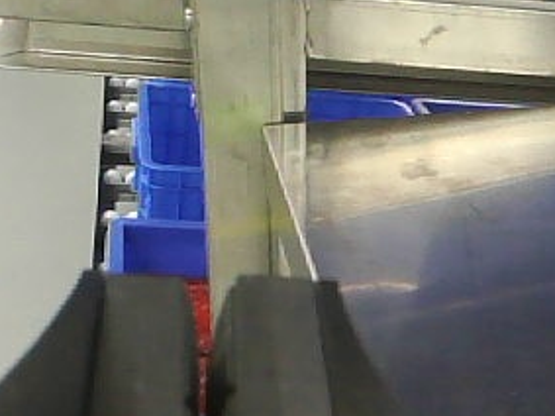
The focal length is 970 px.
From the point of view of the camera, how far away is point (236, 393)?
3.64 inches

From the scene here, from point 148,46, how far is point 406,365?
30.1cm

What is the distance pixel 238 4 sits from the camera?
0.53 m

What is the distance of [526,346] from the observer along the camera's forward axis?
14.31 inches

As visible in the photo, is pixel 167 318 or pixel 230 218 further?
pixel 230 218

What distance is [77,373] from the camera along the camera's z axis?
0.306ft

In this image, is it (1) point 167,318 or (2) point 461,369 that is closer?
(1) point 167,318

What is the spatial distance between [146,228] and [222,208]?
0.50 metres

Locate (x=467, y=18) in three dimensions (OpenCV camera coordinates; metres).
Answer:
(0.111, -0.111, 0.576)

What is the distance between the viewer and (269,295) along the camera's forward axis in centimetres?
10.8

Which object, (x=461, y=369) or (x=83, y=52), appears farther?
(x=83, y=52)

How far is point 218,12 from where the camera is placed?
1.731 ft

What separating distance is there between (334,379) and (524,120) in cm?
50.7

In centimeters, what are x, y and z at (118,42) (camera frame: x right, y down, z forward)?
(-9.6, -10.1, 58.0)

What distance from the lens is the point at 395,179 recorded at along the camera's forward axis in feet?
1.63

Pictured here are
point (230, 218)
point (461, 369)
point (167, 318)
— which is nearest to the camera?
point (167, 318)

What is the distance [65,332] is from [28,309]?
1662 millimetres

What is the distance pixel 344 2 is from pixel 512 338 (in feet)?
0.82

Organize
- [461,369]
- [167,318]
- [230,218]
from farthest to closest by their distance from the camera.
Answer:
[230,218]
[461,369]
[167,318]

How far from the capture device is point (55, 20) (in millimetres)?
562

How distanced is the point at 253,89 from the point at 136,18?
85 millimetres

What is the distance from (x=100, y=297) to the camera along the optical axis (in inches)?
4.20

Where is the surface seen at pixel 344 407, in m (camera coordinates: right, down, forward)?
(0.006, 0.018, 0.092)
